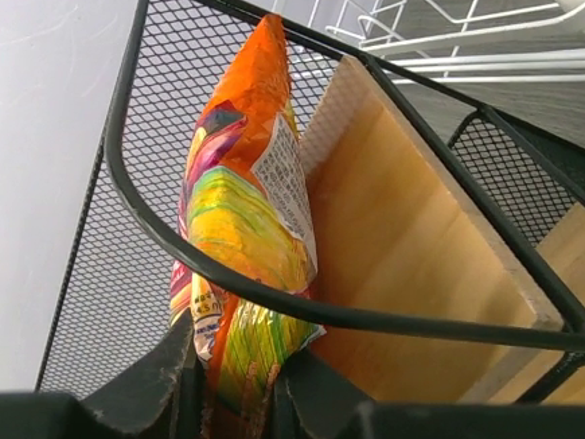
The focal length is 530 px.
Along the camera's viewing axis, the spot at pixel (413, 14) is 18.6 inches out.
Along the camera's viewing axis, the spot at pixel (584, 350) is 3.8 inches out.
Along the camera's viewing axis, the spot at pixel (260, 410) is 3.9 inches out.
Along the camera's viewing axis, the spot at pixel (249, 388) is 3.9 inches out.
